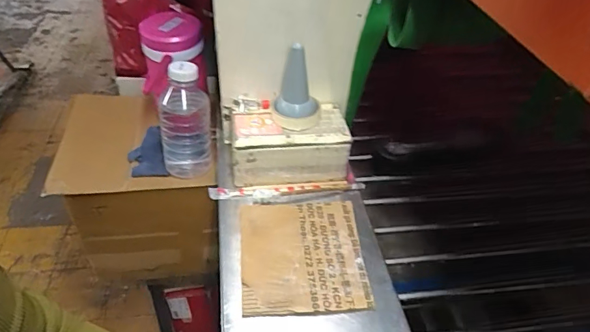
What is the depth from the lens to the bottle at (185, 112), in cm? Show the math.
Edges: (180, 60), (189, 178)
Physical size across the view ≈ 22.5 cm
Size in the image = √((189 − 180)² + (178 − 60)²) = 118 px
Focal length ≈ 430 px
Depth = focal length × physical size / size in the image = 430 × 22.5 / 118 = 82.0 cm
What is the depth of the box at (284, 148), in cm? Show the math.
Edges: (232, 147), (352, 139)
Physical size across the view ≈ 20.9 cm
Size in the image = √((352 − 232)² + (147 − 139)²) = 120 px
Depth = focal length × physical size / size in the image = 430 × 20.9 / 120 = 74.9 cm
